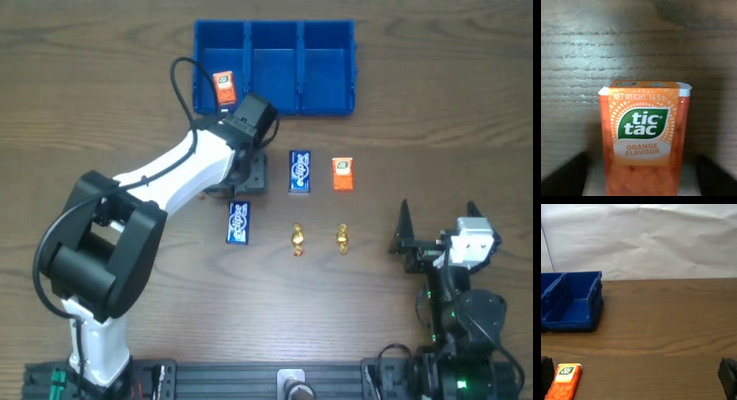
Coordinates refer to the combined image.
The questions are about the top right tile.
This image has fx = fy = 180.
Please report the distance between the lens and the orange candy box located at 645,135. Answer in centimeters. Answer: 7.7cm
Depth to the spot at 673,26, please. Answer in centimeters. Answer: 7.6cm
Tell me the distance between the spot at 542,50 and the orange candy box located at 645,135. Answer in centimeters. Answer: 5.9cm
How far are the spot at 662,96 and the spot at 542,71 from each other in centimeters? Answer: 5.5cm
